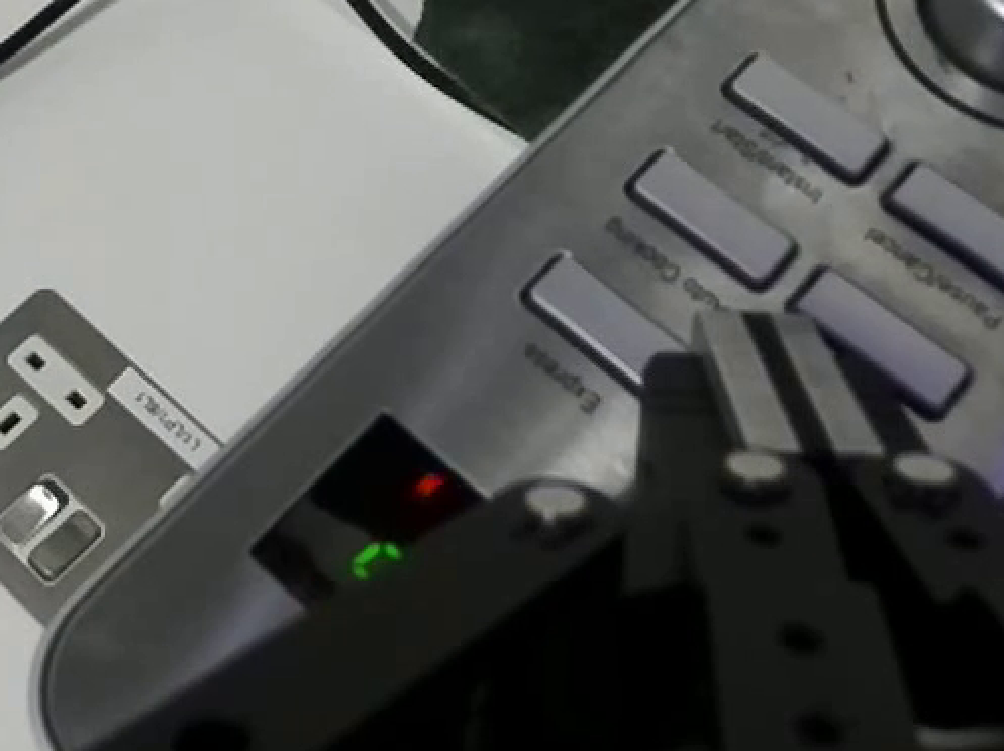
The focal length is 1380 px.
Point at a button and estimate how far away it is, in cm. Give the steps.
Location: (796, 110)
Opposite edges: (738, 70), (873, 163)
Apparent size = sqrt((873 - 738)^2 + (163 - 70)^2) = 164 px
Real size: about 2.3 cm
Distance = focal length * real size / apparent size = 1380 * 2.3 / 164 = 19.4 cm
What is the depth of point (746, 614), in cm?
10.1
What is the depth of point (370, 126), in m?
0.544
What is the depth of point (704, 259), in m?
0.184
